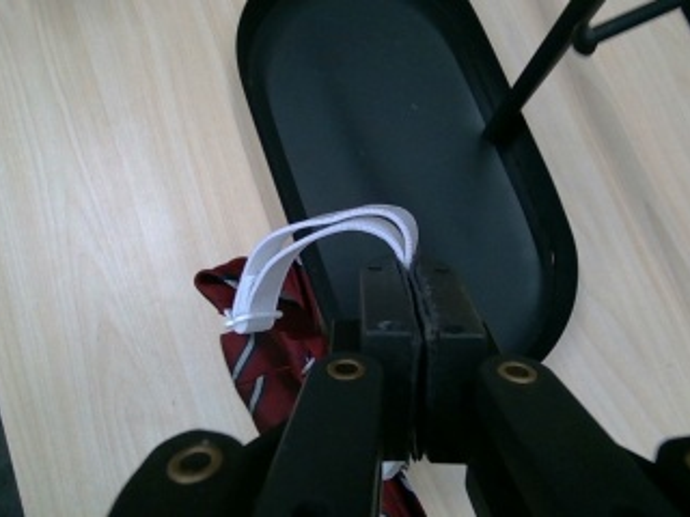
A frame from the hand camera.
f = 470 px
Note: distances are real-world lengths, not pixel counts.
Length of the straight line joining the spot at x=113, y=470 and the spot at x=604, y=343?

30.5 cm

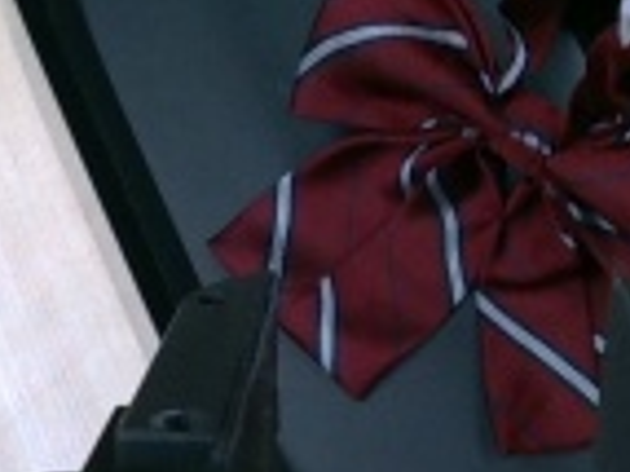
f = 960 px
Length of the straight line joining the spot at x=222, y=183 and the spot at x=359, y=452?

8.9 cm

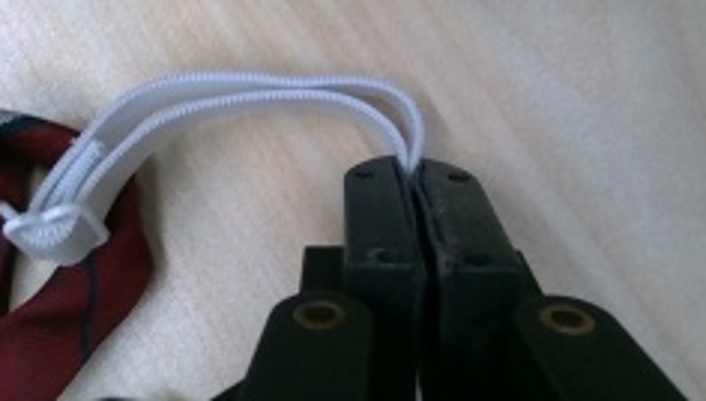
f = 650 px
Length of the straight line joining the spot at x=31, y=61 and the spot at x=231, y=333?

5.8 cm

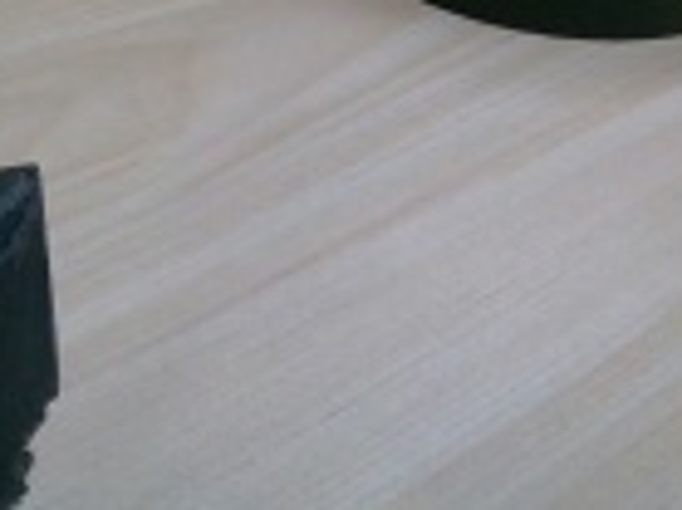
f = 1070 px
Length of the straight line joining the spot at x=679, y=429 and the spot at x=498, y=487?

3.6 cm

